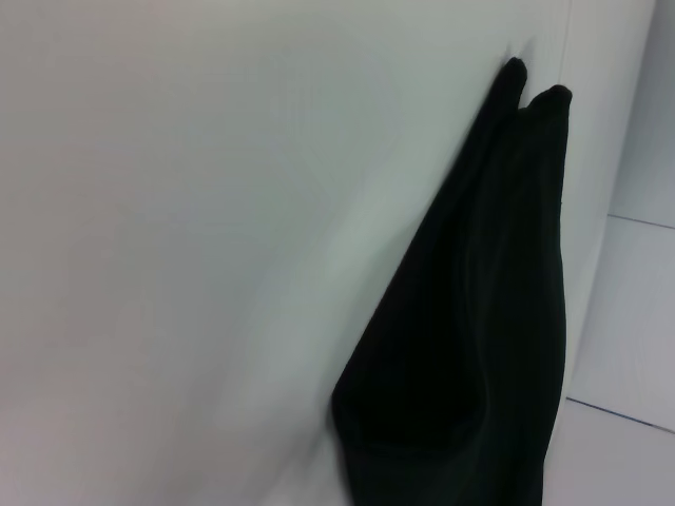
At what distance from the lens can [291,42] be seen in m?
0.129

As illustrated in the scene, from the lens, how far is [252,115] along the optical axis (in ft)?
0.403

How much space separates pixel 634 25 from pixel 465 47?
0.556 m

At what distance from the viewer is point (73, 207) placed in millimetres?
91

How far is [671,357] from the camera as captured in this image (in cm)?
110.0

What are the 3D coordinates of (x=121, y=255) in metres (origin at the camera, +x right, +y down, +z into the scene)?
(-0.033, 0.000, 0.101)

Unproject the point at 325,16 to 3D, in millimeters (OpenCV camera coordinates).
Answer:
(-1, -51, 137)

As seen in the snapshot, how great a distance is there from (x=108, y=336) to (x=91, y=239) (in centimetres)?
1.7

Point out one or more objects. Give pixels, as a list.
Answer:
- black shirt (475,348)

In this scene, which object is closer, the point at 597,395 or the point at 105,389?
the point at 105,389

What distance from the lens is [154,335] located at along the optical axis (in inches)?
4.44

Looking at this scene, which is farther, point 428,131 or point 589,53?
point 589,53

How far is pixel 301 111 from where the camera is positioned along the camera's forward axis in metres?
0.139

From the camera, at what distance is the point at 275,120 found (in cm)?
13.0

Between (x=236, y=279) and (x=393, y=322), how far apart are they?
0.347ft

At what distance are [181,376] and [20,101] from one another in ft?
0.200

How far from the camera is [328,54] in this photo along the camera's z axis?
0.143 meters
